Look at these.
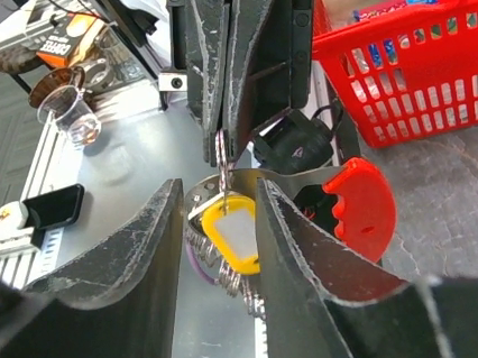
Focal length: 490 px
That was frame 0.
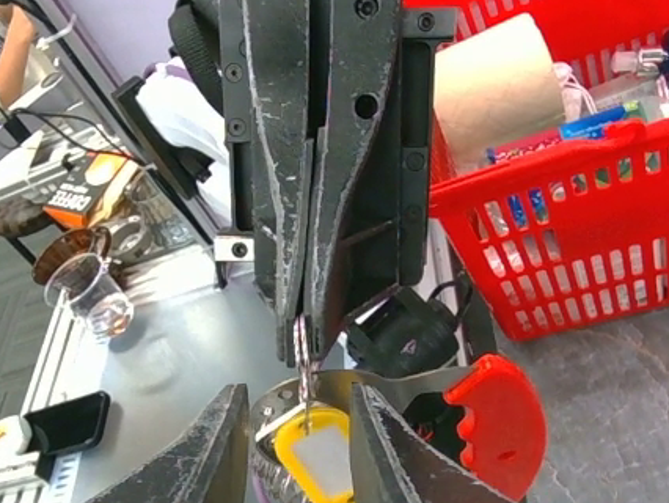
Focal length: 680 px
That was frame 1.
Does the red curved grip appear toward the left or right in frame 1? Right.
